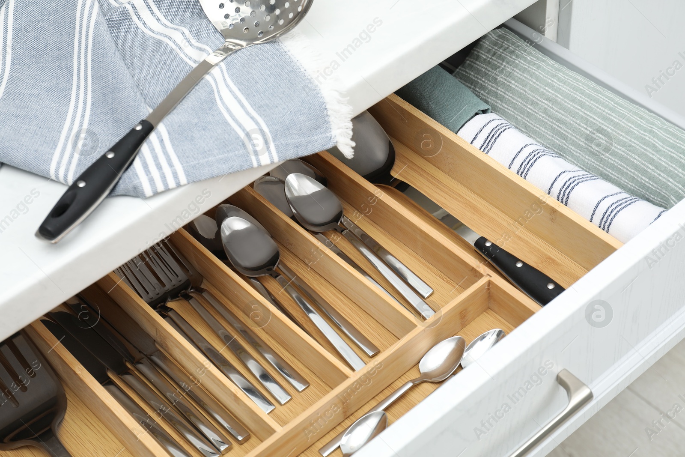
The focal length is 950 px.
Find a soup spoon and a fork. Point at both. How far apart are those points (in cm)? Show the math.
Soup spoon: pixel (266, 262), depth ≈ 81.7 cm
Fork: pixel (171, 290), depth ≈ 81.1 cm
Offset across the image ≈ 8.4 cm
Depth offset = 81.7 - 81.1 = 0.6 cm
Straight-line distance = √(offset across the image² + depth offset²) = √(8.4² + 0.6²) = 8.4 cm
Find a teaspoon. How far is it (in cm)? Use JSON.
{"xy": [334, 219], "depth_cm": 83.0}
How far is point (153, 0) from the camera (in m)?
0.755
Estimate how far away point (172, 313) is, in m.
0.810
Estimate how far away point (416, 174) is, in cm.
87.0
